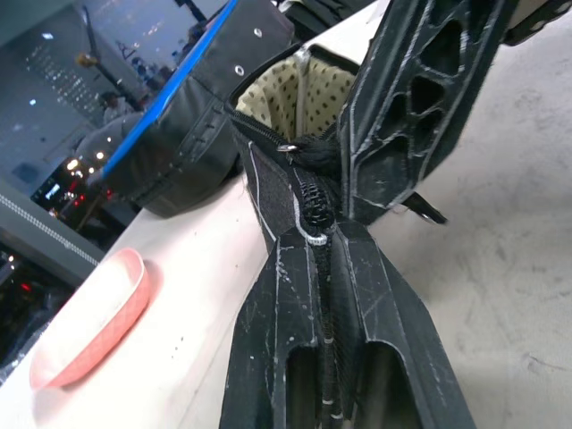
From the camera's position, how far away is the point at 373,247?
2.91 inches

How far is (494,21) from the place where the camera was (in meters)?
0.08

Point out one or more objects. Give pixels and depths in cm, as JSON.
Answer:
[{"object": "zipper track", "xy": [313, 206], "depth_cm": 8.8}]

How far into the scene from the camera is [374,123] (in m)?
0.09

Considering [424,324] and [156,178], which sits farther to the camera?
[156,178]

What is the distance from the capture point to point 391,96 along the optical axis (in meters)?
0.08

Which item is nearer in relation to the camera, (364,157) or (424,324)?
(424,324)

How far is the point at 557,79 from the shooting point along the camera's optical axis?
8.21 inches

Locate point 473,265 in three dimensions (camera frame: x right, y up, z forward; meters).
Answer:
(0.086, -0.022, 0.163)

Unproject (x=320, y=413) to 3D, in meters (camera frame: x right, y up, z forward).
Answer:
(0.006, -0.034, 0.061)

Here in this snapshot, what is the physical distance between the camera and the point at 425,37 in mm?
79

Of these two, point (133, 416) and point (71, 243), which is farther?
point (71, 243)

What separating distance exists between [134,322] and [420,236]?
28.3 cm

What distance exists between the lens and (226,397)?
57mm

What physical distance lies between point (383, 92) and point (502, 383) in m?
0.11

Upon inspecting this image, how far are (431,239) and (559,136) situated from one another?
84mm

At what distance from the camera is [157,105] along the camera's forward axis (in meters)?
0.40

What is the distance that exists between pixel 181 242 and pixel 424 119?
1.221ft
